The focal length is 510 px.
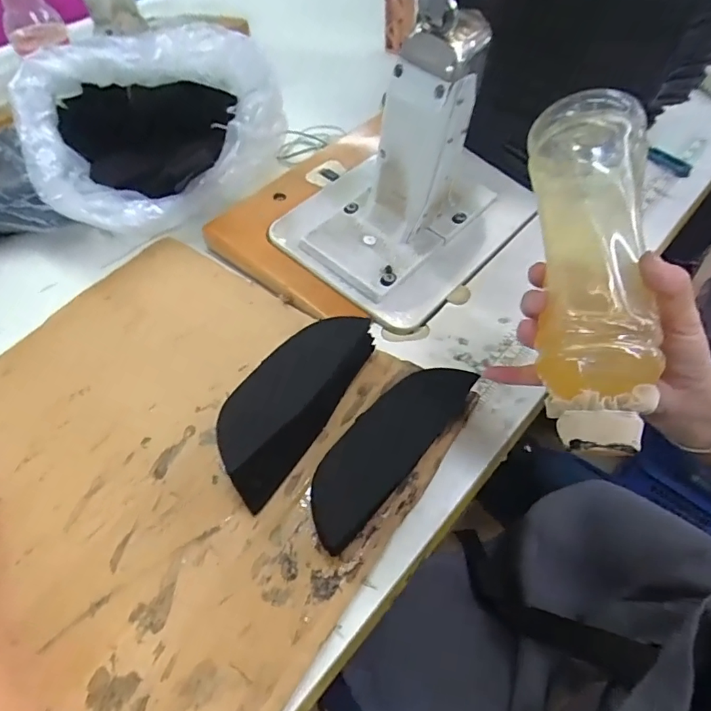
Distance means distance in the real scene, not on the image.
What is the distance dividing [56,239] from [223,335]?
226mm

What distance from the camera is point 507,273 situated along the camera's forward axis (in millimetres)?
487

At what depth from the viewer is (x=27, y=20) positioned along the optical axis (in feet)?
1.982

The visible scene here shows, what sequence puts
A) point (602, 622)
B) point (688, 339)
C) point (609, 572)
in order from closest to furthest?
1. point (688, 339)
2. point (602, 622)
3. point (609, 572)

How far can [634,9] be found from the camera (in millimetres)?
545

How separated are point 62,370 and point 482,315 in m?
0.358

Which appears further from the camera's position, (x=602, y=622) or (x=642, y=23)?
(x=642, y=23)

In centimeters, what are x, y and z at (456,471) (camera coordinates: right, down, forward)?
(7.1, 8.2, 36.0)

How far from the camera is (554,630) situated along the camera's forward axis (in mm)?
411

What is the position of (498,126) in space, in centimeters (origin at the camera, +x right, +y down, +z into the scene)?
(15.0, -23.9, 53.7)

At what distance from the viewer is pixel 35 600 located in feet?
1.019

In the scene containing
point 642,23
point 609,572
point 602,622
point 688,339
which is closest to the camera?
point 688,339

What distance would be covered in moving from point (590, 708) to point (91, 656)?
335 mm

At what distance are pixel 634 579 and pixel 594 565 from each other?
0.037 metres

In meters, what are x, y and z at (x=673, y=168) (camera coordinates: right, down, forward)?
(0.352, -0.206, 0.567)

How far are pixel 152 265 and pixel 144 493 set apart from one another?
0.771ft

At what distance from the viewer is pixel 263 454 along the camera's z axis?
0.337 meters

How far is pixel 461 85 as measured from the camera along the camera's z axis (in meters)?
0.374

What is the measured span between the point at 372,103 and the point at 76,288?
54.8 cm

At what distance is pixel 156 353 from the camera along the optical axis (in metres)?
0.435

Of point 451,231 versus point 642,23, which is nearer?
point 451,231

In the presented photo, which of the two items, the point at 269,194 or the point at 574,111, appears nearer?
the point at 574,111

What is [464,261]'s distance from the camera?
49.3 cm
